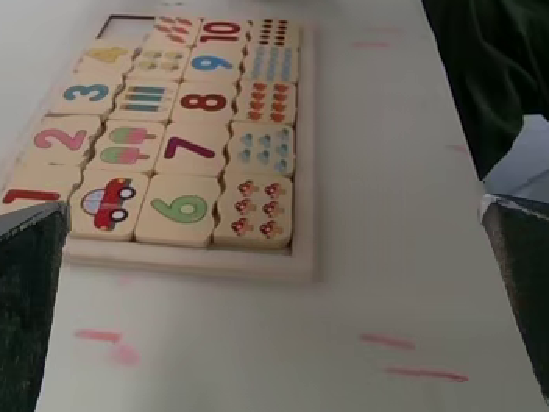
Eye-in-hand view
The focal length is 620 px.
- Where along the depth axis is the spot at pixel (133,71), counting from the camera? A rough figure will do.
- Around 30 cm
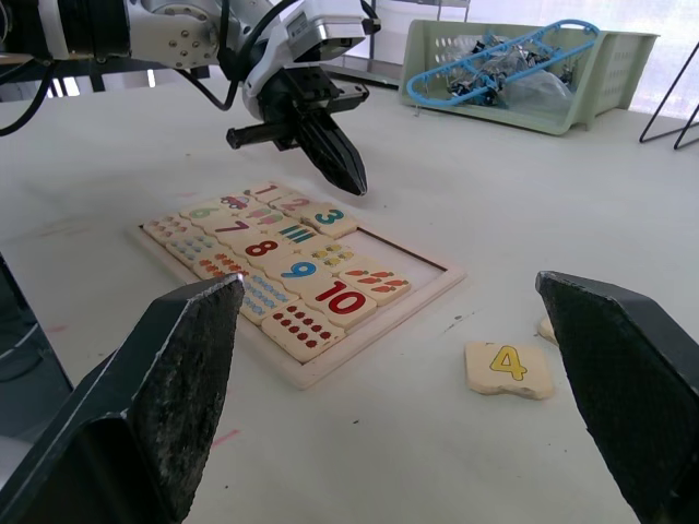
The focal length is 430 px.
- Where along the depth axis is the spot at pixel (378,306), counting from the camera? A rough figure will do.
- Around 23 cm
